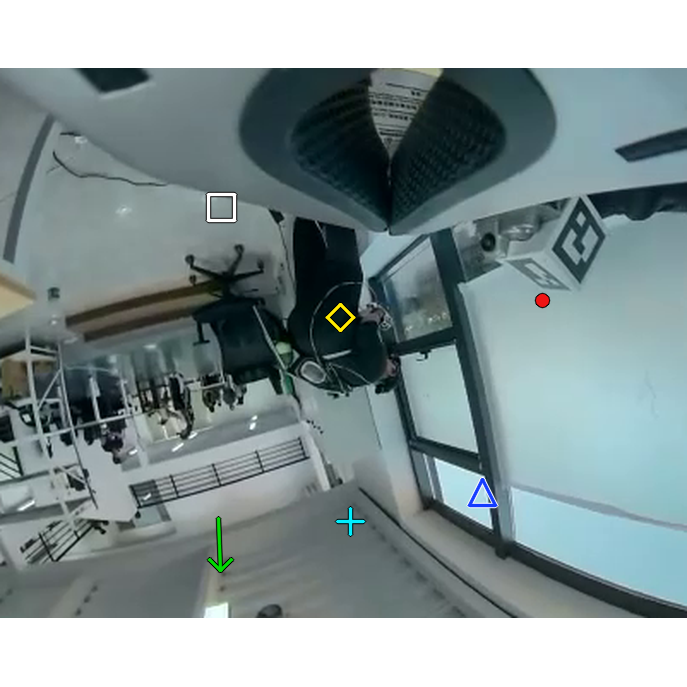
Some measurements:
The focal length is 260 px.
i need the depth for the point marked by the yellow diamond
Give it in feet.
4.0 feet.
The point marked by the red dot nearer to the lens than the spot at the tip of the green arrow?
Yes.
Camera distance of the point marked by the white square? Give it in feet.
4.7 feet.
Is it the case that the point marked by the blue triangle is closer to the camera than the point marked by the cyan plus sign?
Yes.
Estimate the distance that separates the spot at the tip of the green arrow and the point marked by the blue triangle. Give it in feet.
9.1 feet.
